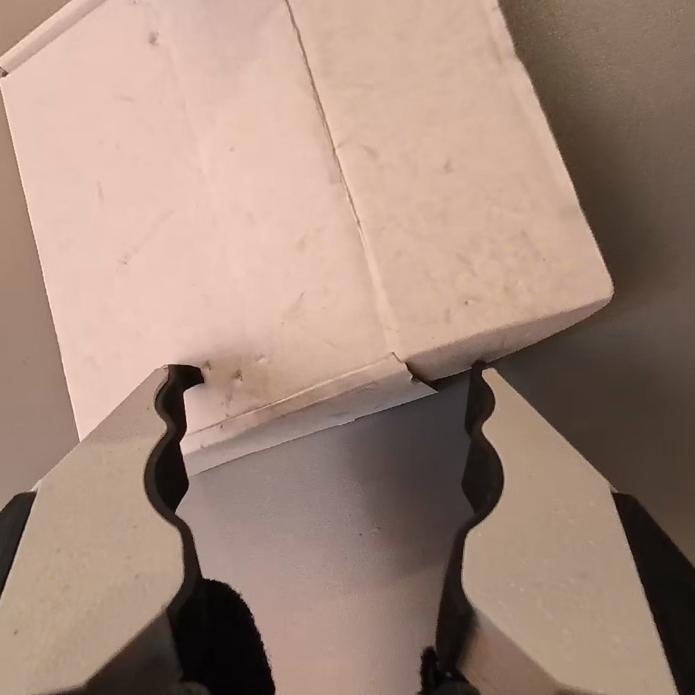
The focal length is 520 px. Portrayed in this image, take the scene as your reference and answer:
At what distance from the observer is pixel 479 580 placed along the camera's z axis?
0.228 ft

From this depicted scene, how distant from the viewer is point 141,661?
59 millimetres

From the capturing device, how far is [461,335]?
12.7 centimetres

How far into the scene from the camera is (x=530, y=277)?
4.97 inches

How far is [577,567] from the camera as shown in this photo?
72 millimetres

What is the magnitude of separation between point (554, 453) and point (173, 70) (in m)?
0.154

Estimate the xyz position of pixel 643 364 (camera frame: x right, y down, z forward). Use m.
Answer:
(0.088, 0.007, 0.159)

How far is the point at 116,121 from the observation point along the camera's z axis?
6.76 inches

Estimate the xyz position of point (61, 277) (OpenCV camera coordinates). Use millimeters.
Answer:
(-94, -21, 170)

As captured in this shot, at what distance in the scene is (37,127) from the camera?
18.3 centimetres

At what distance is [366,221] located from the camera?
0.458ft
